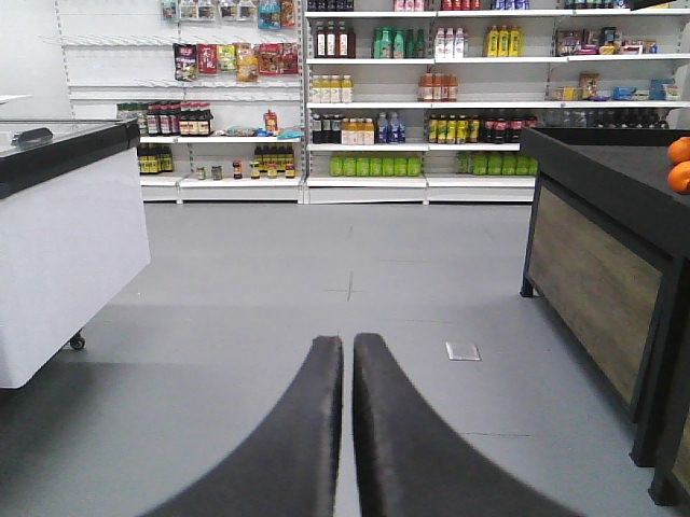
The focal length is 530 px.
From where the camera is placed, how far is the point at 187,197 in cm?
398.7

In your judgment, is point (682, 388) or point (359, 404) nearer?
point (359, 404)

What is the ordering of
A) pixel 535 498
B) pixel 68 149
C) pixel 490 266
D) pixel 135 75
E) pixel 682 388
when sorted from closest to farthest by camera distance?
1. pixel 535 498
2. pixel 682 388
3. pixel 68 149
4. pixel 490 266
5. pixel 135 75

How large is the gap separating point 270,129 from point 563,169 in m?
2.718

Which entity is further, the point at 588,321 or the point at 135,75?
the point at 135,75

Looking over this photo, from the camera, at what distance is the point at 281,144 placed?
4.128 m

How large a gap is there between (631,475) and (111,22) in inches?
165.33

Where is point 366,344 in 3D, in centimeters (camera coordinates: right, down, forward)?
(0.5, 2.3, 11.6)

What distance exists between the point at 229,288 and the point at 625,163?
173.0 centimetres

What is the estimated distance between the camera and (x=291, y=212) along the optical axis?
12.294 ft

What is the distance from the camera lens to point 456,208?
381.0 cm

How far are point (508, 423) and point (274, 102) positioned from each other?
124.16 inches

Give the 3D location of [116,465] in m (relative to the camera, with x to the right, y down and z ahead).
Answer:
(-0.598, 0.599, 1.430)

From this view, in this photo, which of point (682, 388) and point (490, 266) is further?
point (490, 266)

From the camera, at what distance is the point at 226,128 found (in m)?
4.173

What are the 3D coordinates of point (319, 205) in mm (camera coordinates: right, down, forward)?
(-168, -265, 3922)

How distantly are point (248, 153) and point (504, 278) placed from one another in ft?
7.731

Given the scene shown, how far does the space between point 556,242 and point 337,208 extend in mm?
2016

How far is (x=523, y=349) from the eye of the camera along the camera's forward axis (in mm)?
1977

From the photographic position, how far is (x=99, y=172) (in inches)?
61.73

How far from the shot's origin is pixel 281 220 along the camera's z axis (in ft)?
11.756

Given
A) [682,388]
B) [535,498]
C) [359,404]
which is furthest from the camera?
[682,388]

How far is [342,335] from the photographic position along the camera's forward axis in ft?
6.842
